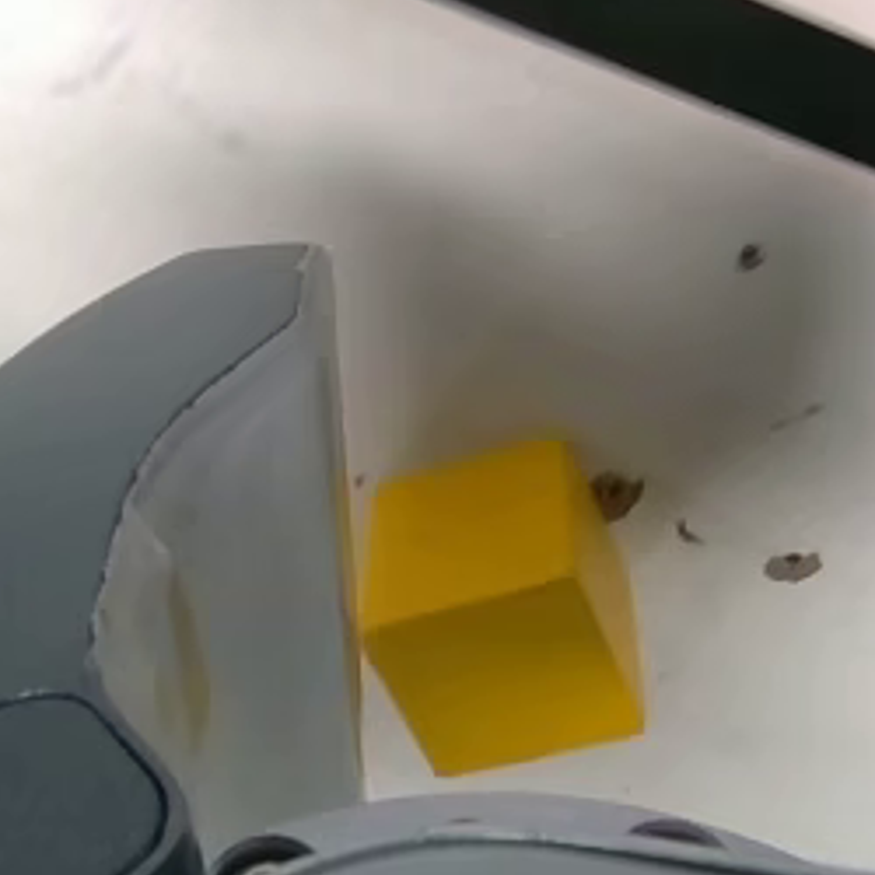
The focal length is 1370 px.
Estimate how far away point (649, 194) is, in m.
0.224
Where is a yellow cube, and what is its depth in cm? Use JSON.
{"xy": [498, 596], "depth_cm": 22.5}
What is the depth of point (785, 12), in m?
0.205
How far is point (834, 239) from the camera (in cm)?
22.6
